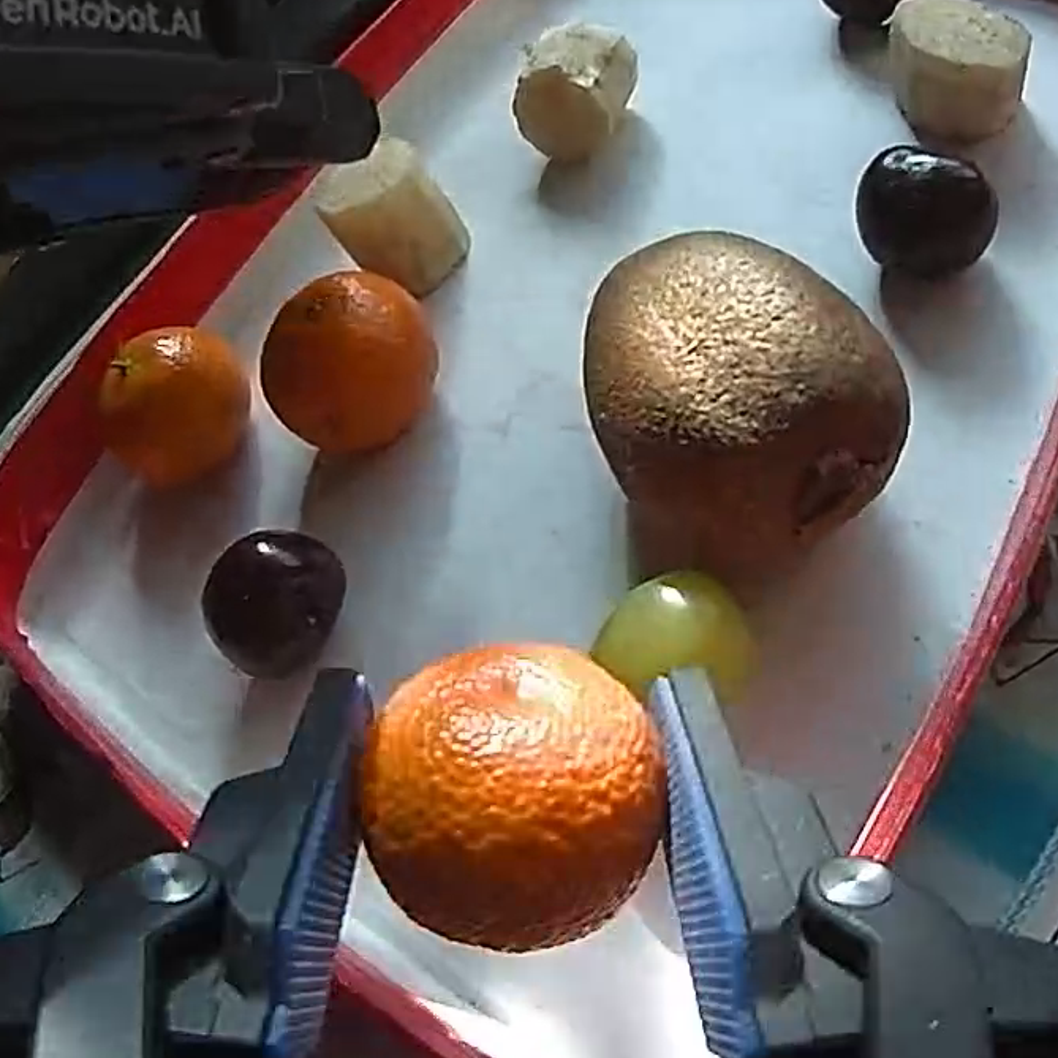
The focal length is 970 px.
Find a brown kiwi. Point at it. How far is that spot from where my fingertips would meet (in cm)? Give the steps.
Where the fingertips would meet: at (513, 724), depth: about 12.9 cm
Brown kiwi: at (736, 388), depth: about 13.3 cm
Ahead = object depth - fingertip depth = 13.3 - 12.9 = 0.4 cm
Right of the fingertips: about 3.1 cm
Down from the fingertips: about -4.6 cm
Distance = sqrt(ahead^2 + right^2 + down^2) = sqrt(0.4^2 + 3.1^2 + (-4.6)^2) = 5.6 cm
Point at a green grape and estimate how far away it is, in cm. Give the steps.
Position in the image: (682, 628)
Edge pixels: (598, 633), (750, 633)
Apparent span = 750 - 598 = 152 px
Real span: about 2.2 cm
Distance = focal length * real span / apparent span = 970 * 2.2 / 152 = 14.0 cm
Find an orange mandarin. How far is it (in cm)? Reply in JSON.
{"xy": [513, 796], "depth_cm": 9.5}
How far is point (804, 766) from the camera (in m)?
0.139
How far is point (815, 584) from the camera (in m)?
0.155
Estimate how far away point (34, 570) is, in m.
0.222
